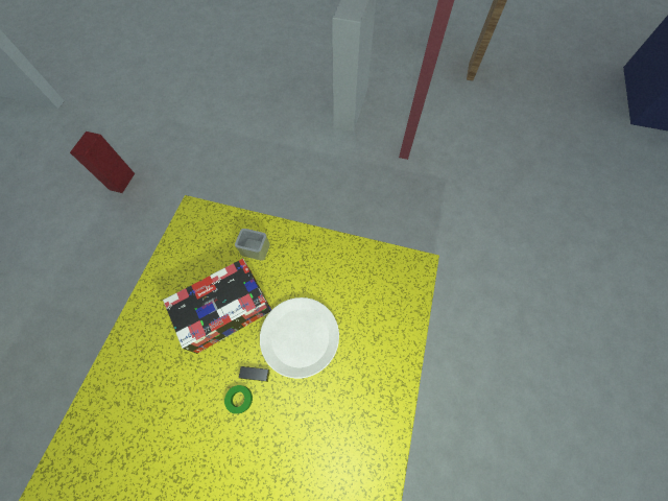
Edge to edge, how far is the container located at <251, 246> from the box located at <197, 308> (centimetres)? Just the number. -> 3.7
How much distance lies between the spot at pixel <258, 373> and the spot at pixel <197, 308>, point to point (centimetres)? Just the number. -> 20.9
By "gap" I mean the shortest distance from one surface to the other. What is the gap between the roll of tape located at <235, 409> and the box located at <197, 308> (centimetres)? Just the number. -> 11.9
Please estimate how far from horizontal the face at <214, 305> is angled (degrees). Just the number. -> 0
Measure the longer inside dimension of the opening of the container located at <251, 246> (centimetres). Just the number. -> 6.2
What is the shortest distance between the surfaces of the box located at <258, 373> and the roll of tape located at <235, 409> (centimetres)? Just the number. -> 1.5
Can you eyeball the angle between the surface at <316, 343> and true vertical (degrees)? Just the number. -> 90
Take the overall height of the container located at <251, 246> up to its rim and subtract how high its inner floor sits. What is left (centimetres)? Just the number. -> 5.1
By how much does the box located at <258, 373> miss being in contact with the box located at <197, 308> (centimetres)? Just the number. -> 8.8
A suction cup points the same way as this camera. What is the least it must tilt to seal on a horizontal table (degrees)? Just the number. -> 25
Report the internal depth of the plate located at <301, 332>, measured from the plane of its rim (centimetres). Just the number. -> 1.9
